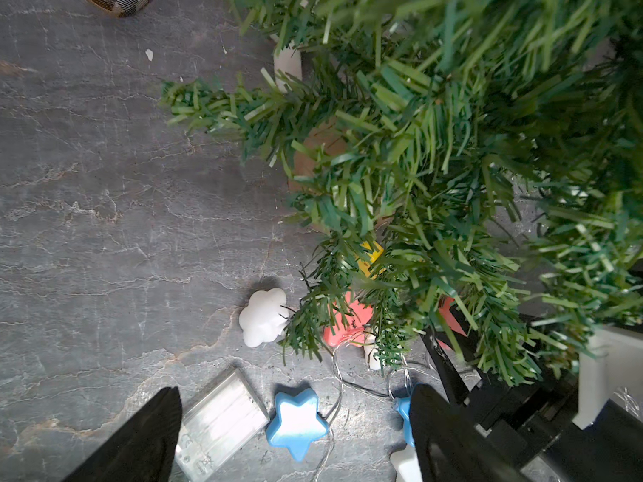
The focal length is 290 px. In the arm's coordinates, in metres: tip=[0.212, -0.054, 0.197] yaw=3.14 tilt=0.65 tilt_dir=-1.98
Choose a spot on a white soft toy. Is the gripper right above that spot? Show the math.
White soft toy: at (264, 317)
Where the gripper would land: (242, 326)
Error right in the image: about 0.019 m
Error up in the image: about 0.007 m
Image right, in the arm's axes = (cos(yaw), sin(yaw)) = (cos(3.14), sin(3.14)) = (-1.000, 0.002)
Image up, in the arm's axes = (-sin(yaw), cos(yaw)) = (-0.002, -1.000)
Move = error right * image right + error up * image up = 0.019 * (-1.000, 0.002) + 0.007 * (-0.002, -1.000) = (-0.019, -0.007) m
Target = tip + move = (0.212, -0.054) + (-0.019, -0.007) = (0.193, -0.061) m
Distance to move = sqrt((-0.019)^2 + (-0.007)^2) = 0.02025 m
Lined up (within 0.02 m)? 0.02025 >= 0.02, so no
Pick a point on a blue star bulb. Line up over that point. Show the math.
Blue star bulb: at (298, 425)
Where the gripper would land: (242, 326)
Error right in the image: about 0.056 m
Error up in the image: about -0.092 m
Image right, in the arm's axes = (cos(yaw), sin(yaw)) = (cos(3.14), sin(3.14)) = (-1.000, 0.002)
Image up, in the arm's axes = (-sin(yaw), cos(yaw)) = (-0.002, -1.000)
Move = error right * image right + error up * image up = 0.056 * (-1.000, 0.002) + (-0.092) * (-0.002, -1.000) = (-0.056, 0.092) m
Target = tip + move = (0.212, -0.054) + (-0.056, 0.092) = (0.156, 0.038) m
Distance to move = sqrt((-0.056)^2 + 0.092^2) = 0.108 m
Already lined up (within 0.02 m)? 0.108 >= 0.02, so no
